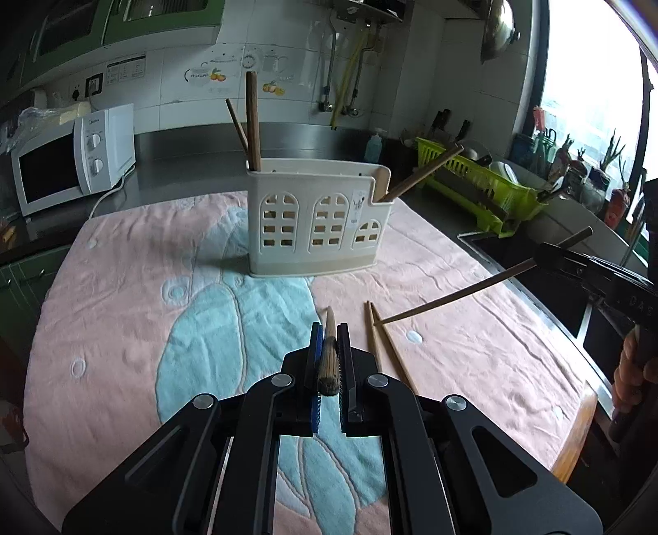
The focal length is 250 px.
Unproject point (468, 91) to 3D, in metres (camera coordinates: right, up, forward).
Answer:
(0.617, 0.784, 0.817)

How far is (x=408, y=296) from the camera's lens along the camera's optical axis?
0.35 metres

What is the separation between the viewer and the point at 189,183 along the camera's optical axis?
58.2 centimetres

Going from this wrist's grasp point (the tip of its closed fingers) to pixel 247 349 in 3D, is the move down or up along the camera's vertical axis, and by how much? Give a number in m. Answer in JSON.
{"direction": "down", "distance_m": 0.051}

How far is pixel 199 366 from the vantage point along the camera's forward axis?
8.34 inches

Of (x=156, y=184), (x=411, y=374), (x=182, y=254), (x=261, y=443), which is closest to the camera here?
(x=261, y=443)

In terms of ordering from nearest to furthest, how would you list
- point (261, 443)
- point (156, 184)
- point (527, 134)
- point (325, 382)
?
1. point (261, 443)
2. point (325, 382)
3. point (156, 184)
4. point (527, 134)

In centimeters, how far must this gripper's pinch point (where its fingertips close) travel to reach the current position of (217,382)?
15.0

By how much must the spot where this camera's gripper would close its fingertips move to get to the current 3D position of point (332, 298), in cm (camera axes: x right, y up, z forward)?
(0.1, -0.6, 19.2)

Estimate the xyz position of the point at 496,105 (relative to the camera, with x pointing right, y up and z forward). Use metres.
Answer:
(0.689, 0.670, 0.727)

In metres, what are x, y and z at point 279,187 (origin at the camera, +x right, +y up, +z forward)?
(-0.056, 0.085, 0.262)

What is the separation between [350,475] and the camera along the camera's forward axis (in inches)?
6.20

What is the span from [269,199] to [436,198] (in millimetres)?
713

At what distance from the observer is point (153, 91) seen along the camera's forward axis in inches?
24.09

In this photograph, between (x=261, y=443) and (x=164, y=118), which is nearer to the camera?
(x=261, y=443)

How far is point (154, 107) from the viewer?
657 mm

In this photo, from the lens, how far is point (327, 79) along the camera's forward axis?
2.992ft

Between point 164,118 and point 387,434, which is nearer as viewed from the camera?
point 387,434

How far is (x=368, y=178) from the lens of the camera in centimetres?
28.4

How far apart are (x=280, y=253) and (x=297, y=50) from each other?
1.00 m

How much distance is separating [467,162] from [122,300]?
0.88 metres

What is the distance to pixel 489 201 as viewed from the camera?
0.61 metres

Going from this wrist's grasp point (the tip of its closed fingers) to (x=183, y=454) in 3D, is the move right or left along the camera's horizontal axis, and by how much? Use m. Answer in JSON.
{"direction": "left", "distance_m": 0.037}

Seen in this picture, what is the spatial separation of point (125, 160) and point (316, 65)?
2.799 feet

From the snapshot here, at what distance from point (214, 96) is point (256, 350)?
1000 millimetres

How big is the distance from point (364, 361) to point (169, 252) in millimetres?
362

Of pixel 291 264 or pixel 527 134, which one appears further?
pixel 527 134
